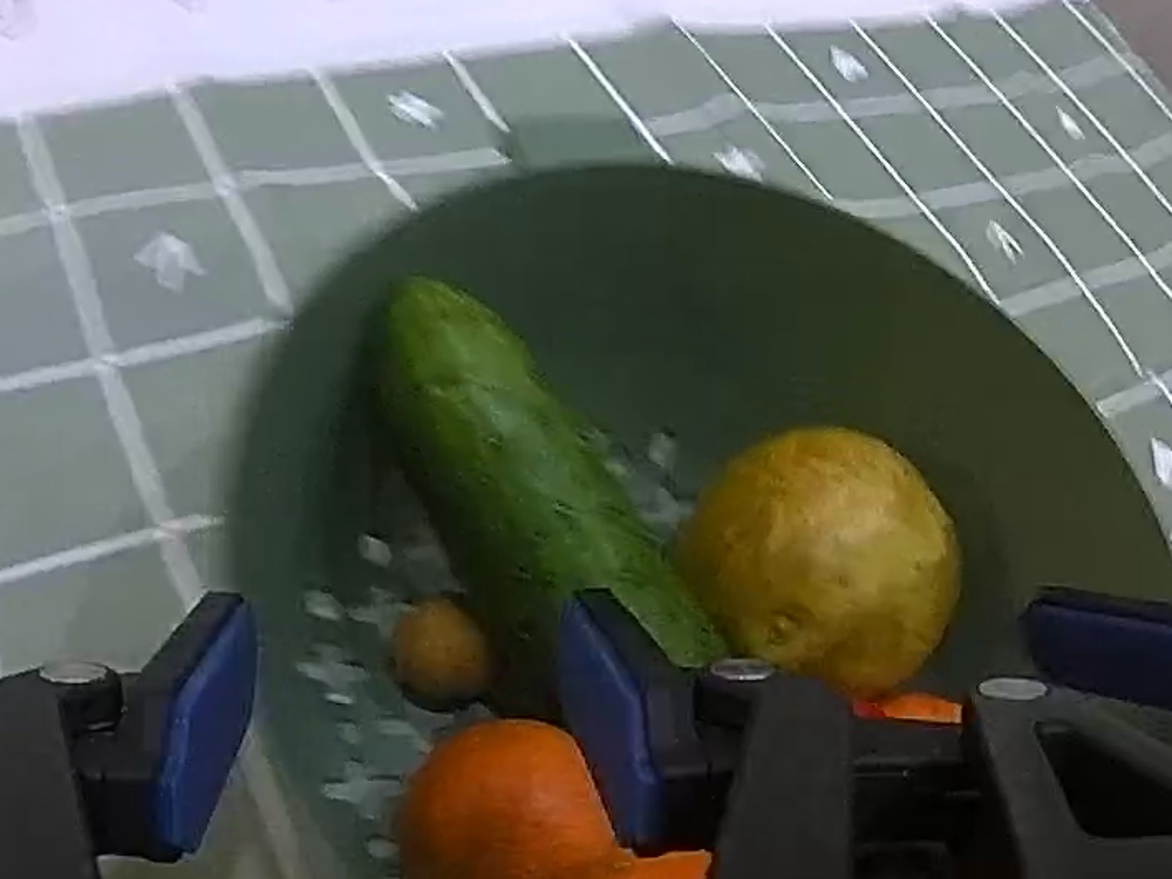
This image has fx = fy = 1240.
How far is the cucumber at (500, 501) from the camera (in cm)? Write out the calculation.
Actual size: about 3.8 cm
Edges: (437, 537), (606, 443)
Size in the image = sqrt((606 - 437)^2 + (537 - 443)^2) = 193 px
Depth = focal length * actual size / size in the image = 1240 * 3.8 / 193 = 24.4 cm
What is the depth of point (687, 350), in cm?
28.2
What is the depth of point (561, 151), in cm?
38.4
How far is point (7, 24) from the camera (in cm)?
37.9
